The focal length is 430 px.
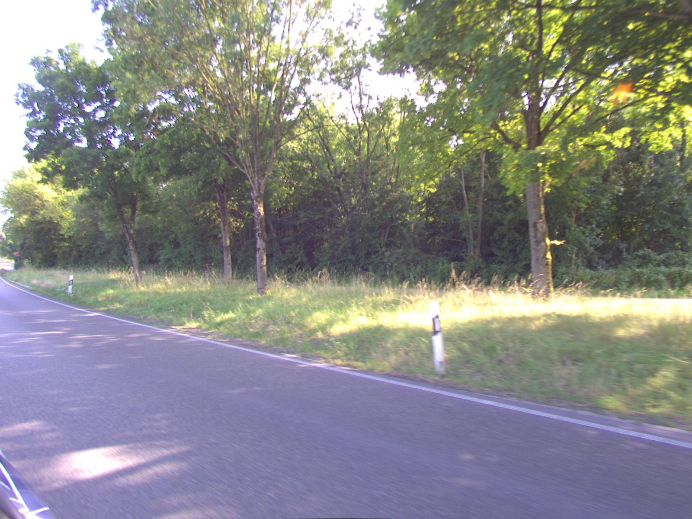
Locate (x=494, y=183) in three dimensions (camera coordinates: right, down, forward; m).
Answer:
(8.24, -4.11, 23.87)

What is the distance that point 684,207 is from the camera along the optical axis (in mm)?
20523

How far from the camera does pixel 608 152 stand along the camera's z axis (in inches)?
700

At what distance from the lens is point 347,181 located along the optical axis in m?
30.0

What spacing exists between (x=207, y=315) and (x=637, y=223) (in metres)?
22.3

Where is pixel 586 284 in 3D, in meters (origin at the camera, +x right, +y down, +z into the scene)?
(10.90, 1.12, 19.51)

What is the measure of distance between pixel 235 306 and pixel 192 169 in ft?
35.2

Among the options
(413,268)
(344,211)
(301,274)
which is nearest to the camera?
(413,268)

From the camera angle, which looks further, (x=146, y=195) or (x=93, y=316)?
(x=146, y=195)

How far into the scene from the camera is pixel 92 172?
21390mm

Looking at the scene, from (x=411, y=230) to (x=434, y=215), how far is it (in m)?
5.49

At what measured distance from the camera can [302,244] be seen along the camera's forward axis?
28.0 m

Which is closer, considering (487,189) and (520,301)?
(520,301)

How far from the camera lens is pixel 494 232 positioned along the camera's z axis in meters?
24.0

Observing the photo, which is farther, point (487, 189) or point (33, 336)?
point (487, 189)

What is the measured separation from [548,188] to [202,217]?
2472 cm

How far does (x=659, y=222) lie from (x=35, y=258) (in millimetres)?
89924

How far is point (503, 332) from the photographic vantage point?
26.6 feet

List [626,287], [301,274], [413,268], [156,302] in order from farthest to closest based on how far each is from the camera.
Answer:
[301,274]
[413,268]
[626,287]
[156,302]

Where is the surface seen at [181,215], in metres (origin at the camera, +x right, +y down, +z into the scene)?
(-14.77, -3.84, 38.79)

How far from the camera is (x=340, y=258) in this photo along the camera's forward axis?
88.5ft

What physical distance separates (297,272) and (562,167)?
21.0m

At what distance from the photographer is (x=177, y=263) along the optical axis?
34.9 meters
